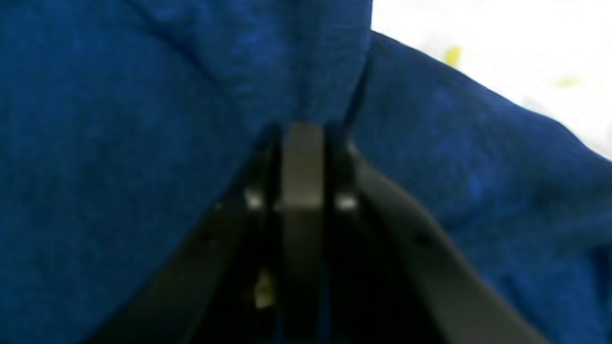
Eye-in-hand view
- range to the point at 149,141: 16 centimetres.
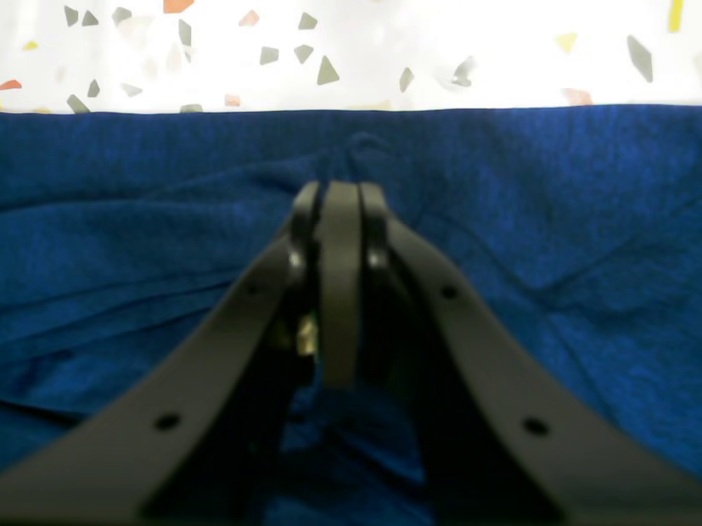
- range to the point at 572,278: 15 centimetres.
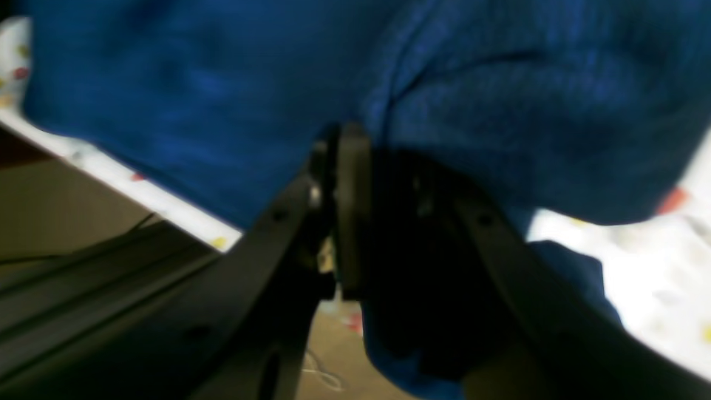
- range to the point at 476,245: 8 centimetres.
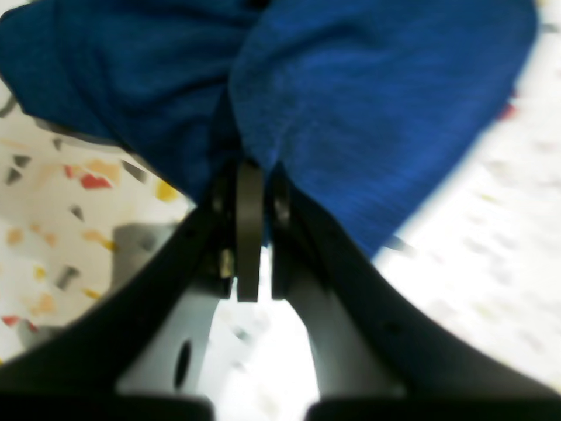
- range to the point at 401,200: 17 centimetres.
